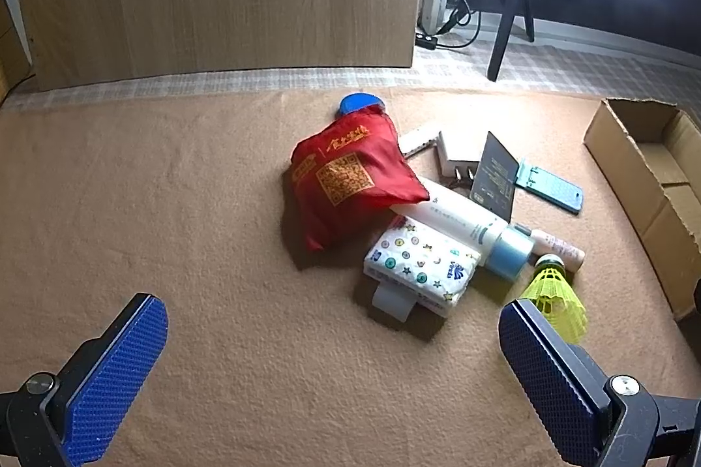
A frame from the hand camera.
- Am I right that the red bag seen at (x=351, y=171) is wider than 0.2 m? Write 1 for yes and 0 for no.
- 0
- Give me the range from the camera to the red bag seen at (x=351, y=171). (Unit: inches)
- About 12.2 in
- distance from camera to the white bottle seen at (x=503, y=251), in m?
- About 0.288 m
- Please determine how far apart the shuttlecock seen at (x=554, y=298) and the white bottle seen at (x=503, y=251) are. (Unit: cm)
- About 6.2 cm
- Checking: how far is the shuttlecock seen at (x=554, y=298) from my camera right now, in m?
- About 0.233 m
